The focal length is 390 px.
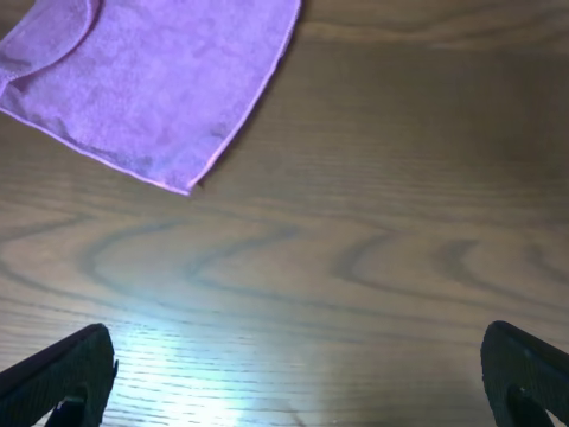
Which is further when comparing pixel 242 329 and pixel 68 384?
pixel 242 329

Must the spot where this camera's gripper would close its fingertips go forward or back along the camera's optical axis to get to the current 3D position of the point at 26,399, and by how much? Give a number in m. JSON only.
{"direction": "back", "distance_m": 0.028}

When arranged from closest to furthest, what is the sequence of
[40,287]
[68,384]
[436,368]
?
[68,384], [436,368], [40,287]

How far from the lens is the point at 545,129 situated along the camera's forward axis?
345 mm

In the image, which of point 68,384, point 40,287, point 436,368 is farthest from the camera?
point 40,287

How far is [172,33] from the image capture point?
1.219 ft

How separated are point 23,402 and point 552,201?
0.398 metres

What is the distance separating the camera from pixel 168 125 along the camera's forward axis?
14.25 inches

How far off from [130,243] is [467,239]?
0.305 m

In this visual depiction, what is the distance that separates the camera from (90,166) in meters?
0.365

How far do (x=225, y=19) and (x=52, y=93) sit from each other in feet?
0.596

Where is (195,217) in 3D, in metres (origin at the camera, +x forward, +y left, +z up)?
(0.355, 0.082, -0.004)

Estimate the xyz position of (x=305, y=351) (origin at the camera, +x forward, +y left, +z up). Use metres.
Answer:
(0.339, -0.018, -0.122)

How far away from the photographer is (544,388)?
0.072m

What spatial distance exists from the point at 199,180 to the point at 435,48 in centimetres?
25.4

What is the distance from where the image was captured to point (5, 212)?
0.365 meters

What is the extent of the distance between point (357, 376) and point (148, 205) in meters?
0.242

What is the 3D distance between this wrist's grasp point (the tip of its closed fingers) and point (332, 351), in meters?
0.261

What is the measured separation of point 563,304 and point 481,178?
0.130m

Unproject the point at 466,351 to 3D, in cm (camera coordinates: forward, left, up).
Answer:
(33.1, -15.9, -12.0)

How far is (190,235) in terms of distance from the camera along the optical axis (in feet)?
1.160

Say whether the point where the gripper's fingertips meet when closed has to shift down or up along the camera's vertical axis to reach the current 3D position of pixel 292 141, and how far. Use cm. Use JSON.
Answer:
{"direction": "up", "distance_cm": 10.1}

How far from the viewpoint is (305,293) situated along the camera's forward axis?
0.343m

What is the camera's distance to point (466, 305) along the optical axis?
1.099 feet

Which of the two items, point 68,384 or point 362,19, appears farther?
point 362,19

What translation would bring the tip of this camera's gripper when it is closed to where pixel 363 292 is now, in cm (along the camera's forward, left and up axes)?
(24.6, -6.8, -3.6)

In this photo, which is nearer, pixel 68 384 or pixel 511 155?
pixel 68 384
